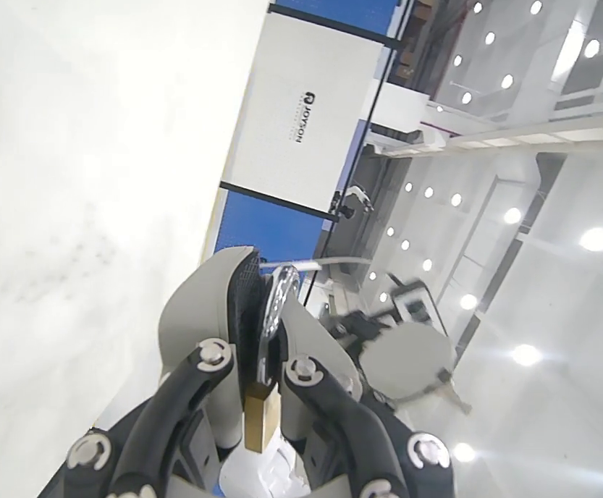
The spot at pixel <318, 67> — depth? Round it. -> 2.8 metres.
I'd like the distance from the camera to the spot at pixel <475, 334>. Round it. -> 9.9 metres.
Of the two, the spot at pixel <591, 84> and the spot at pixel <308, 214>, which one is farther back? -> The spot at pixel <591, 84>.
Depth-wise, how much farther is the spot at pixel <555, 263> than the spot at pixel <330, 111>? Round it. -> 5.5 metres.
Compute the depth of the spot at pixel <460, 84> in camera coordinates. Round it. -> 11.9 metres.
